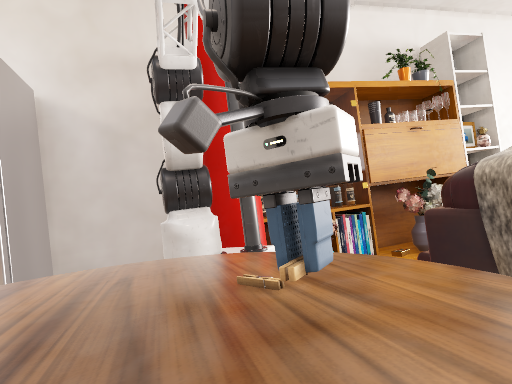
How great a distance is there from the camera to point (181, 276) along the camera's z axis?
0.504m

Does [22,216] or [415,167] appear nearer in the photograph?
[22,216]

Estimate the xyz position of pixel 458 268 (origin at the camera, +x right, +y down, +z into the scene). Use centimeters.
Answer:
(22.5, 8.5, 35.5)

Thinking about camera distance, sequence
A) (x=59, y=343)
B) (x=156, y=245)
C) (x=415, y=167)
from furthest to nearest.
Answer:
(x=415, y=167) > (x=156, y=245) > (x=59, y=343)

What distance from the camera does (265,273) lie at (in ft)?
1.479

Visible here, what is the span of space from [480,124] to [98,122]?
305.6 centimetres

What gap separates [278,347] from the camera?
0.725ft

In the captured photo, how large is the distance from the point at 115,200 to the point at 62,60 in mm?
946

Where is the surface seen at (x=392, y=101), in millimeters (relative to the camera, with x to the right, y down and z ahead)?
(1159, -768, 2716)

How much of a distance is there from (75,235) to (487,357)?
2204mm

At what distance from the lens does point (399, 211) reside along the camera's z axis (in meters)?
2.662

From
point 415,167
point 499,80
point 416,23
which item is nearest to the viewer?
point 415,167

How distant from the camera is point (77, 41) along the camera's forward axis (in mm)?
2062

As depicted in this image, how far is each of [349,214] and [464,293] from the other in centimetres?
206.8

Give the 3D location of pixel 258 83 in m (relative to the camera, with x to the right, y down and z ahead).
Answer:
(0.002, -0.079, 0.232)

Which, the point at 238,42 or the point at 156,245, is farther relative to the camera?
the point at 156,245

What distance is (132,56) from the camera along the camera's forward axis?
215.4 cm

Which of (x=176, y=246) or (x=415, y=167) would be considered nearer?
(x=176, y=246)

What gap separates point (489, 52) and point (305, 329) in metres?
3.936

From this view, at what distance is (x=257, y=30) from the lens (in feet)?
0.718

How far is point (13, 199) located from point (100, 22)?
51.81 inches

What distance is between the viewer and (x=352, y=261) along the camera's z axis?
456mm

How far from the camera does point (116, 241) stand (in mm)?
2050
